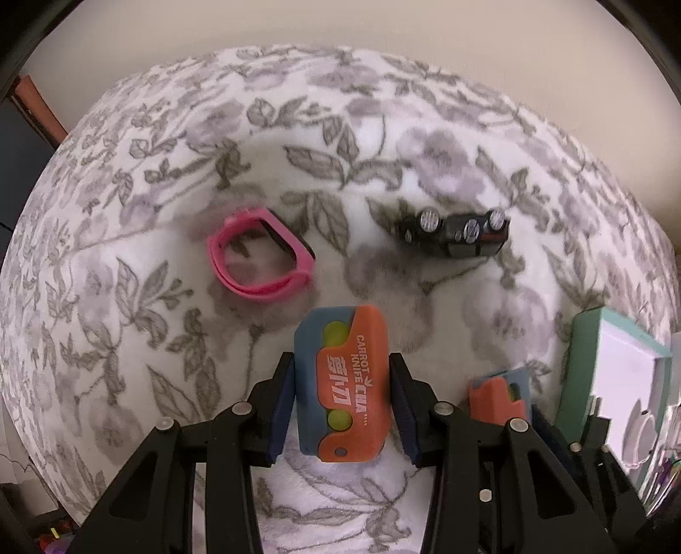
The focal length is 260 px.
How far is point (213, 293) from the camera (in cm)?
14.9
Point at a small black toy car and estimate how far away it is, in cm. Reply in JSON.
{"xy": [457, 235], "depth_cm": 12.7}
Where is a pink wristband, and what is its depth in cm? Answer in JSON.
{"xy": [244, 220], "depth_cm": 14.6}
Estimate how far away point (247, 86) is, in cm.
20.4
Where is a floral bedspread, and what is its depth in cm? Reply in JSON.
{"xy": [121, 331], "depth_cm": 14.1}
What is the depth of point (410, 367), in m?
0.137
